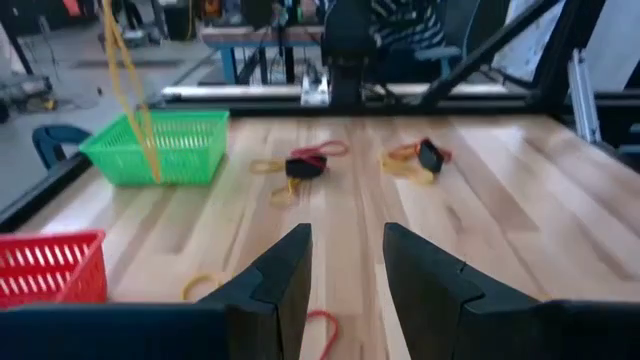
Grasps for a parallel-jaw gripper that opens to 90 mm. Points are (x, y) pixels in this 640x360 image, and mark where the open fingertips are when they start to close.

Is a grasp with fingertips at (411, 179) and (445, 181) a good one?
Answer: No

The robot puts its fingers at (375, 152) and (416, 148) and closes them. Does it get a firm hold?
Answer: No

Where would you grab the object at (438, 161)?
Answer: [[411, 145], [450, 176]]

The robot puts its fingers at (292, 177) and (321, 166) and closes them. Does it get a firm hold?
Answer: No

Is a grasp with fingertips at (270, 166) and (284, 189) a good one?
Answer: No

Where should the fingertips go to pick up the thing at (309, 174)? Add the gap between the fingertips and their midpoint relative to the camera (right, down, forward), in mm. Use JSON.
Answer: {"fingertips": [[279, 168], [333, 173]], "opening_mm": 71, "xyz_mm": [-20, -15, 416]}

